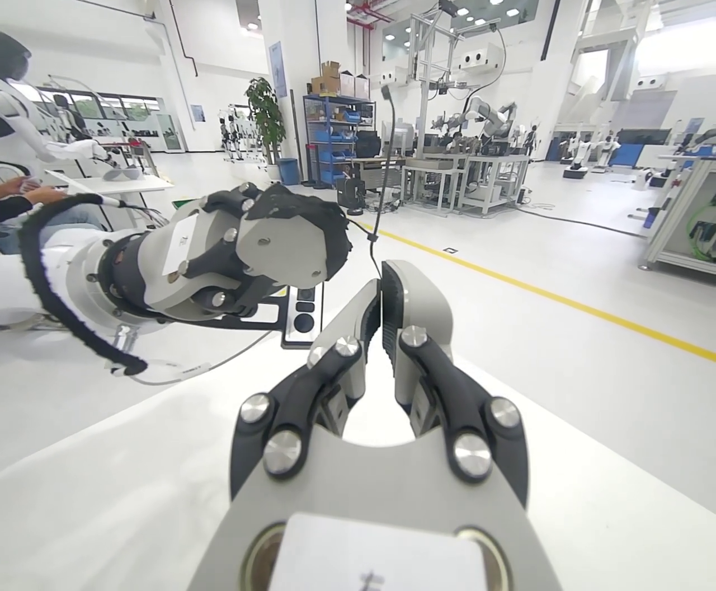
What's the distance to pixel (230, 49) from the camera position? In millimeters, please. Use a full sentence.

The depth of pixel (230, 49) is 4964 mm.

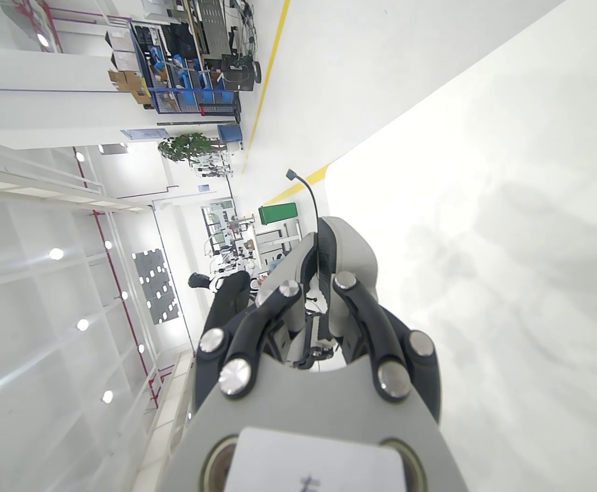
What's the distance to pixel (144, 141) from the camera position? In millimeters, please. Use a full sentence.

The depth of pixel (144, 141) is 4376 mm.

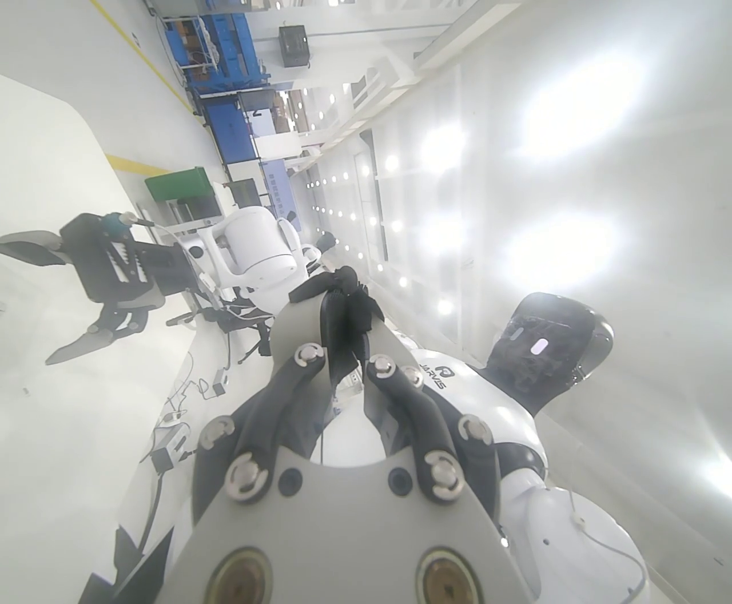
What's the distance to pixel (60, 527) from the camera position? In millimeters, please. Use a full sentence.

The depth of pixel (60, 527) is 296 mm.

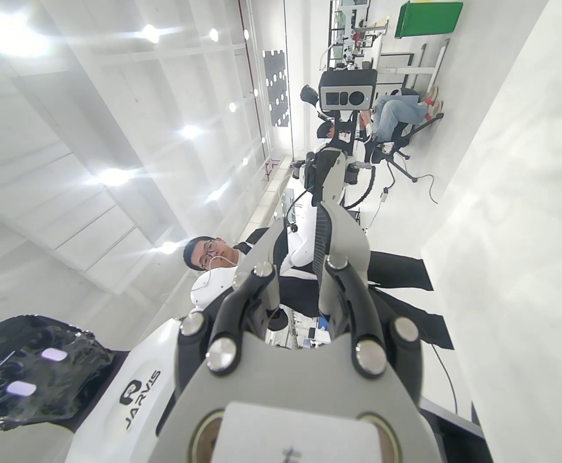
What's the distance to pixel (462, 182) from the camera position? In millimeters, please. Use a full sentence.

The depth of pixel (462, 182) is 395 mm.

